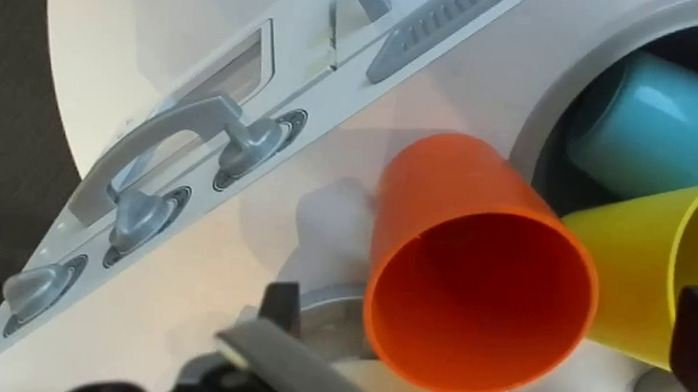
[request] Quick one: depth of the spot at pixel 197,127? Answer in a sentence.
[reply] It's roughly 398mm from the lens.
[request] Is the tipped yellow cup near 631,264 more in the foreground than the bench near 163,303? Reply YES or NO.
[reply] YES.
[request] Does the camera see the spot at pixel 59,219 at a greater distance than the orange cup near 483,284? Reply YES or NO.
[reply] YES.
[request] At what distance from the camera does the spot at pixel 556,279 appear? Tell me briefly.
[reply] Maybe 245mm.
